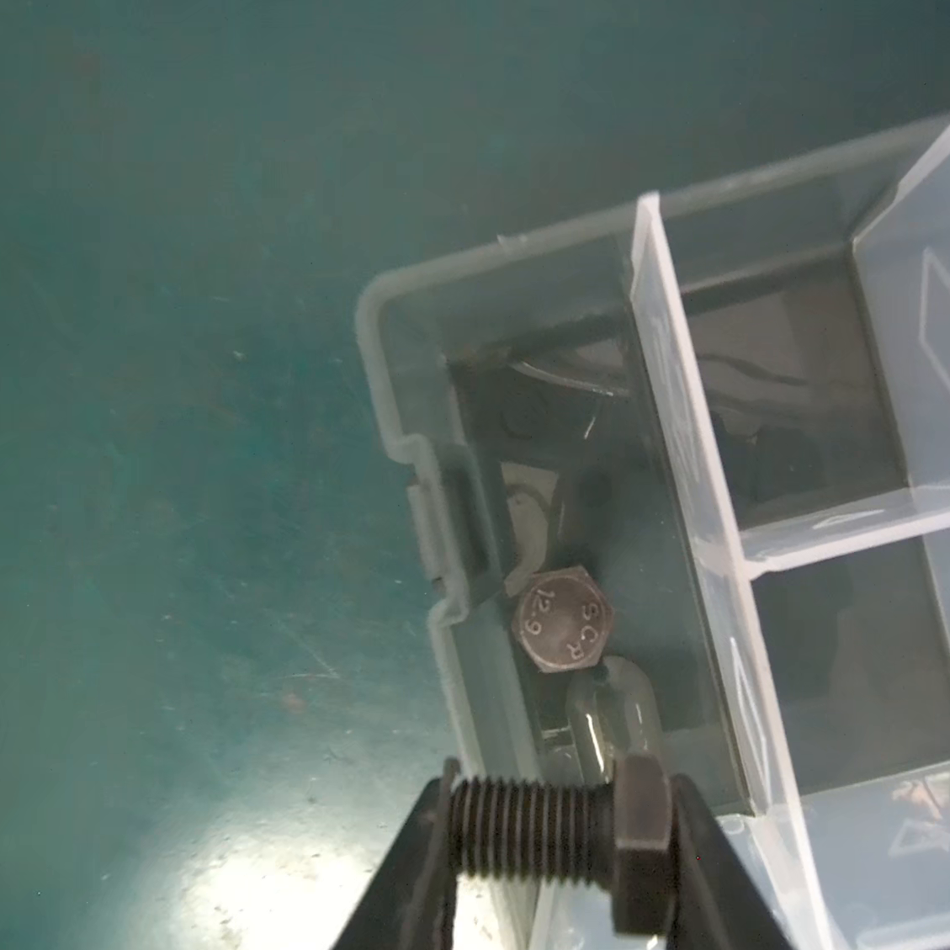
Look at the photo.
Is it correct to say that the black nut at (645,860) sits farther from the camera than the silver nut at (561,615)?
no
Subtracting the camera distance of the silver nut at (561,615) from that of the black nut at (645,860), is the result negative or positive?
negative
If objects were handed over in order from the top of the image to the bottom, which of the black nut at (645,860) or the silver nut at (561,615) would be handed over last?
the black nut
Sweeping your gaze up the frame from its lower edge, which would you notice first, the silver nut at (561,615) or the black nut at (645,860)?
the black nut
